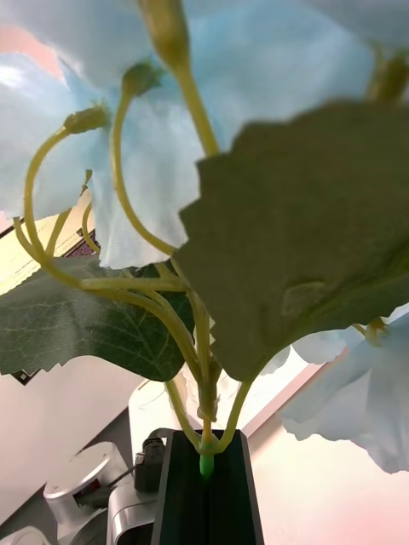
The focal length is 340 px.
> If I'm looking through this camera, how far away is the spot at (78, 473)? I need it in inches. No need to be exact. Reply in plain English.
The estimated depth of the spot at (78, 473) from the camera is 10 inches.
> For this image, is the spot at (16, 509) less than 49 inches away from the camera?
no
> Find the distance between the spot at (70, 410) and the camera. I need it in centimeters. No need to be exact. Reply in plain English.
From where the picture was taken, the spot at (70, 410) is about 233 centimeters away.
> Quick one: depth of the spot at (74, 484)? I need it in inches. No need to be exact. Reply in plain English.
The depth of the spot at (74, 484) is 10 inches.
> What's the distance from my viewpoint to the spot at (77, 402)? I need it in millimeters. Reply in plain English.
The spot at (77, 402) sits 2331 millimeters from the camera.
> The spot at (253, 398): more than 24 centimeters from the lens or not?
yes
